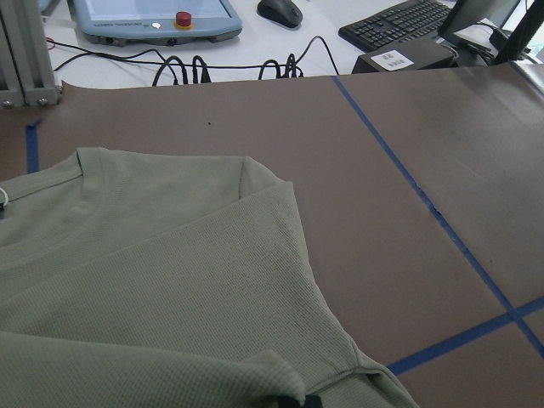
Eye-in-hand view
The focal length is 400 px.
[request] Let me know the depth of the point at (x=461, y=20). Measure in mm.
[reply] Around 699 millimeters.
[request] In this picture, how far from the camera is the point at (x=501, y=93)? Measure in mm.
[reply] Estimated at 675 millimeters.
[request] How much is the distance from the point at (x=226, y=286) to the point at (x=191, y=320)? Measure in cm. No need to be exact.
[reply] 4 centimeters or so.
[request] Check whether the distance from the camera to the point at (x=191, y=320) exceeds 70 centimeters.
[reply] No.
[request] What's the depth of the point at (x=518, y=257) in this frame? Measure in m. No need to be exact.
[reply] 0.44 meters, roughly.
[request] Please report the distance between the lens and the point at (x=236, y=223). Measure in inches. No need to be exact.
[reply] Its depth is about 15 inches.
